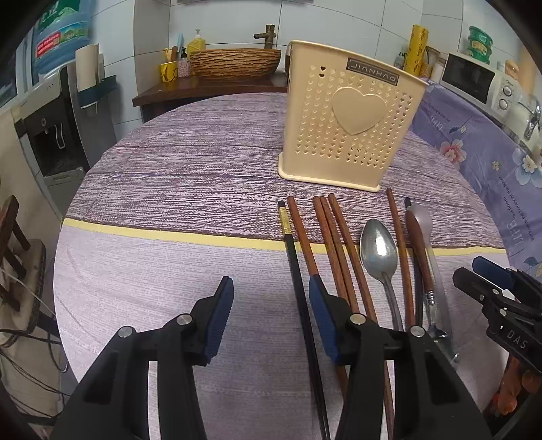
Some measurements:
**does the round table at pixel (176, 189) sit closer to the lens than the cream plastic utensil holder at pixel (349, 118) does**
nope

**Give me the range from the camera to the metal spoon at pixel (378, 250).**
about 16.1 cm

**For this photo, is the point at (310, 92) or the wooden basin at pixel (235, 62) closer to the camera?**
the point at (310, 92)

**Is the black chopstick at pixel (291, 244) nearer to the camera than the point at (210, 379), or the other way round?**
the point at (210, 379)

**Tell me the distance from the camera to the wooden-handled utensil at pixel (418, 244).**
about 17.1 cm

